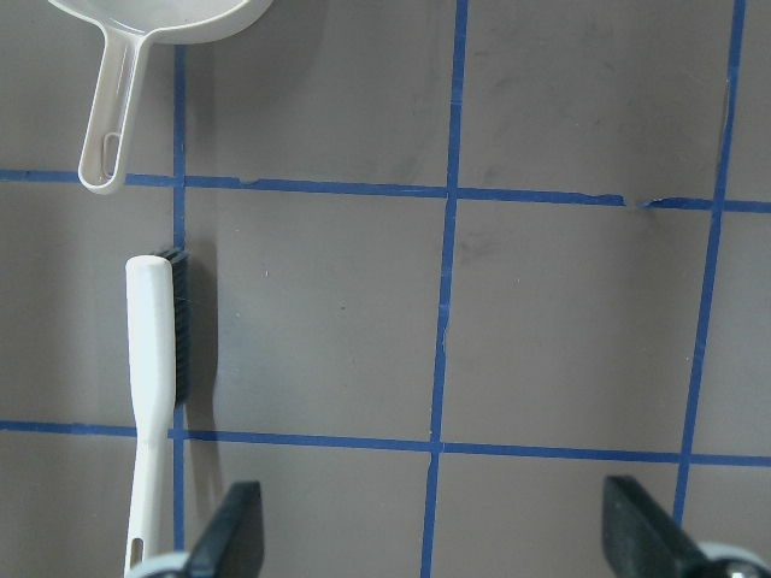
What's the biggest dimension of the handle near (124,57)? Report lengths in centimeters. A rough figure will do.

14 cm

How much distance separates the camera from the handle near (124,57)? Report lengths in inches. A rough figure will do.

19 in

